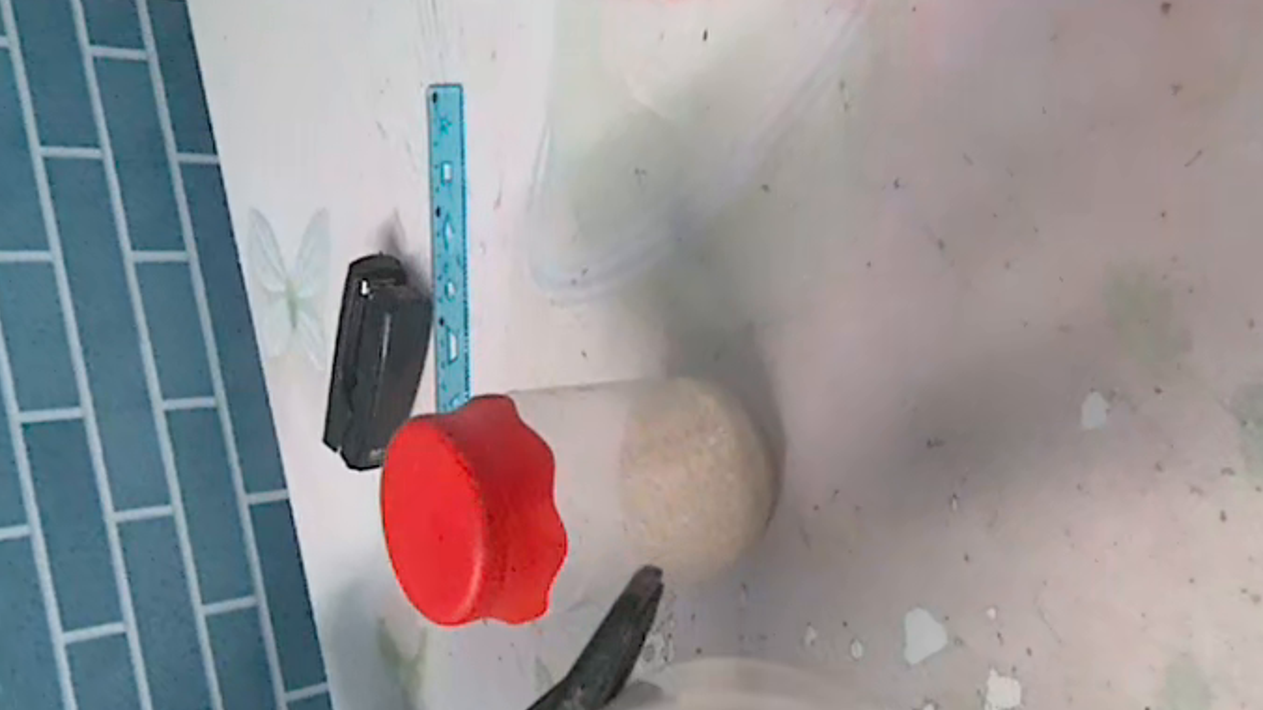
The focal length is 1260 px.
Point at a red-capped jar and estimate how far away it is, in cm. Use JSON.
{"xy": [542, 486], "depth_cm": 40.6}
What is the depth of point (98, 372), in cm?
78.0
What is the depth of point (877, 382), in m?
0.439
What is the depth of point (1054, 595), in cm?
39.9
